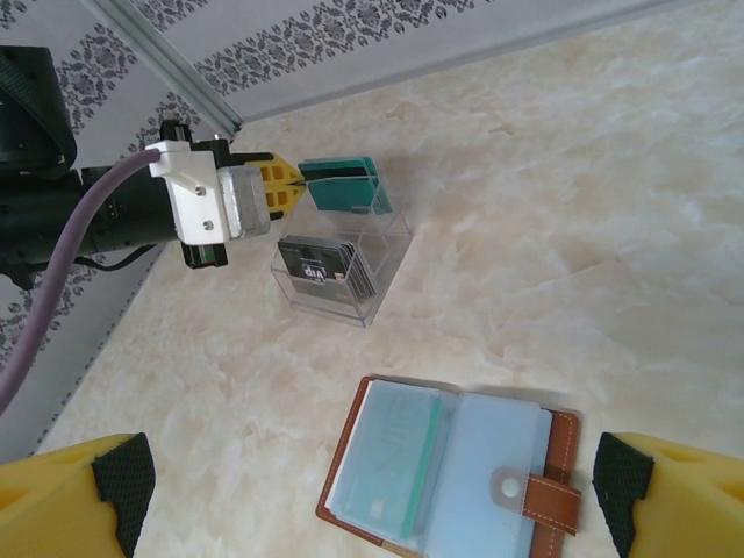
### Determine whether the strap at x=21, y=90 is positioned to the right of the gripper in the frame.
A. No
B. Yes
A

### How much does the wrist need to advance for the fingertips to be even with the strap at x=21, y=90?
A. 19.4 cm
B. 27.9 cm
A

